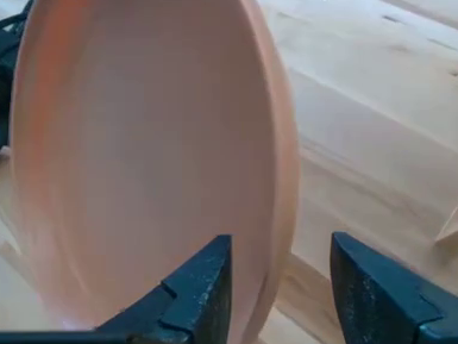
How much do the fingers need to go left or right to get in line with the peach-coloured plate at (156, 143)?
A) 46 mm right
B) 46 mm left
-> B
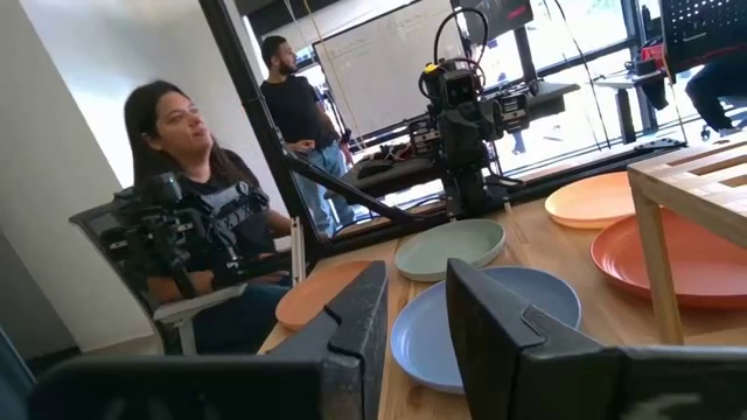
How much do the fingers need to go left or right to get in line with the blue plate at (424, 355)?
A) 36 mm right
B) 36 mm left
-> A
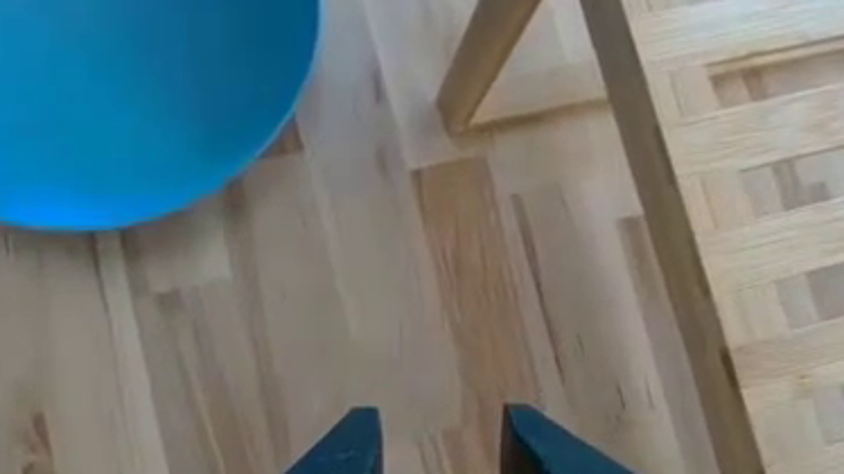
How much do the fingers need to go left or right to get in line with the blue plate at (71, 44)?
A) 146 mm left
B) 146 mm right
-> A
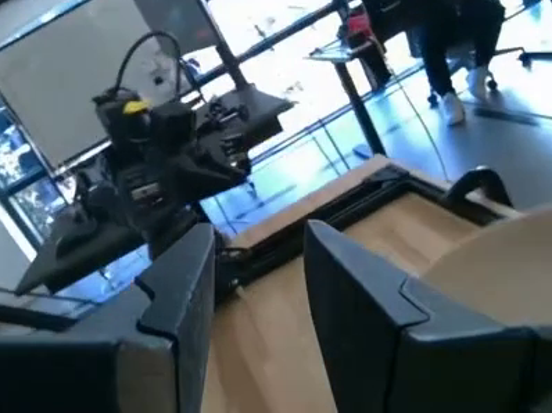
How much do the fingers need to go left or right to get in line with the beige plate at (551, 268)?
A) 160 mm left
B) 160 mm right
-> B
